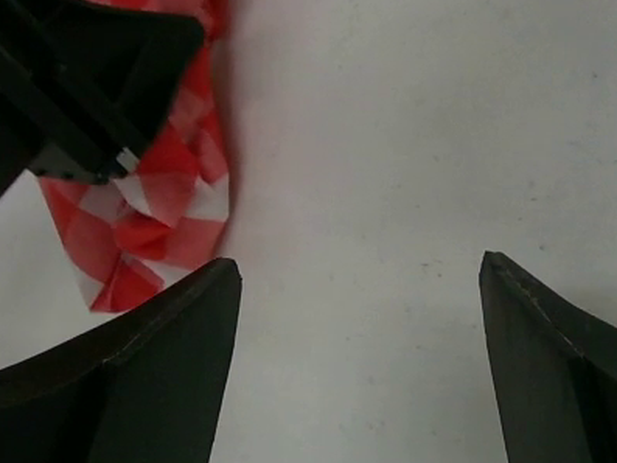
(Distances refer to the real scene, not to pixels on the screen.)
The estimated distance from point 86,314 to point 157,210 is 173 mm.
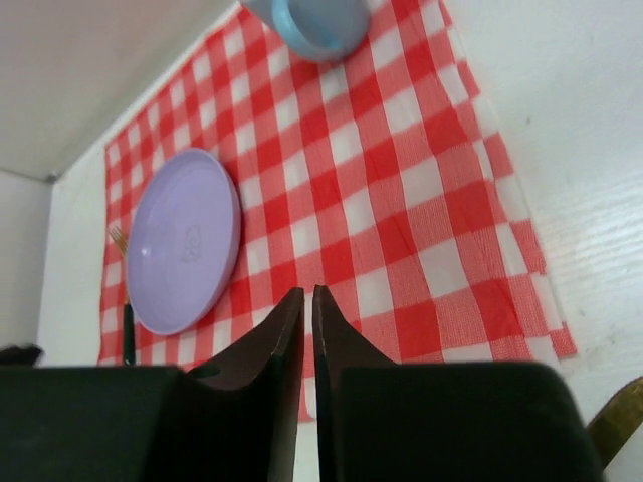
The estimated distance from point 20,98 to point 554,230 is 757 mm.
